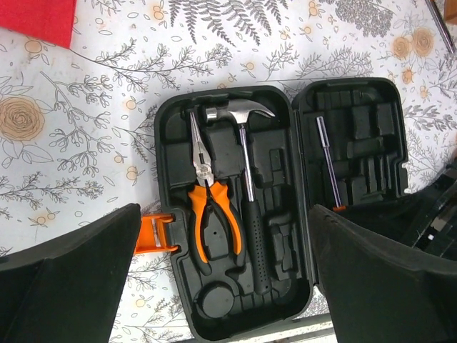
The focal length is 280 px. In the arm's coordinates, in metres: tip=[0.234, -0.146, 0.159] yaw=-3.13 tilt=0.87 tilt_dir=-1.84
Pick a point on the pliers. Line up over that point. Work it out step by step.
Pliers: at (210, 192)
Going straight down, the gripper lands at: (184, 188)
Offset right in the picture ≈ 0.026 m
Offset up in the picture ≈ -0.005 m
Picture right, in the arm's axes = (cos(yaw), sin(yaw)) = (cos(-3.13), sin(-3.13)) = (-1.000, -0.012)
Picture up, in the arm's axes = (-sin(yaw), cos(yaw)) = (0.012, -1.000)
Move = offset right · picture right + offset up · picture up = 0.026 · (-1.000, -0.012) + (-0.005) · (0.012, -1.000) = (-0.026, 0.005) m
Goal = tip + move = (0.234, -0.146) + (-0.026, 0.005) = (0.208, -0.141) m
Length of the move = √((-0.026)² + 0.005²) = 0.026 m
Lined up before moving (within 0.02 m)? 0.026 ≥ 0.02, so no
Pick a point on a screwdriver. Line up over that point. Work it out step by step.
Screwdriver: at (321, 124)
Going straight down, the gripper lands at: (184, 188)
Offset right in the picture ≈ 0.159 m
Offset up in the picture ≈ 0.069 m
Picture right, in the arm's axes = (cos(yaw), sin(yaw)) = (cos(-3.13), sin(-3.13)) = (-1.000, -0.012)
Picture up, in the arm's axes = (-sin(yaw), cos(yaw)) = (0.012, -1.000)
Move = offset right · picture right + offset up · picture up = 0.159 · (-1.000, -0.012) + 0.069 · (0.012, -1.000) = (-0.158, -0.071) m
Goal = tip + move = (0.234, -0.146) + (-0.158, -0.071) = (0.076, -0.217) m
Length of the move = √((-0.158)² + (-0.071)²) = 0.173 m
Lined up before moving (within 0.02 m)? 0.173 ≥ 0.02, so no
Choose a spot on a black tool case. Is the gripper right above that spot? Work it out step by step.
Black tool case: at (360, 108)
Going straight down, the gripper lands at: (184, 188)
Offset right in the picture ≈ 0.207 m
Offset up in the picture ≈ 0.089 m
Picture right, in the arm's axes = (cos(yaw), sin(yaw)) = (cos(-3.13), sin(-3.13)) = (-1.000, -0.012)
Picture up, in the arm's axes = (-sin(yaw), cos(yaw)) = (0.012, -1.000)
Move = offset right · picture right + offset up · picture up = 0.207 · (-1.000, -0.012) + 0.089 · (0.012, -1.000) = (-0.206, -0.091) m
Goal = tip + move = (0.234, -0.146) + (-0.206, -0.091) = (0.028, -0.237) m
Length of the move = √((-0.206)² + (-0.091)²) = 0.225 m
Lined up (within 0.02 m)? 0.225 ≥ 0.02, so no
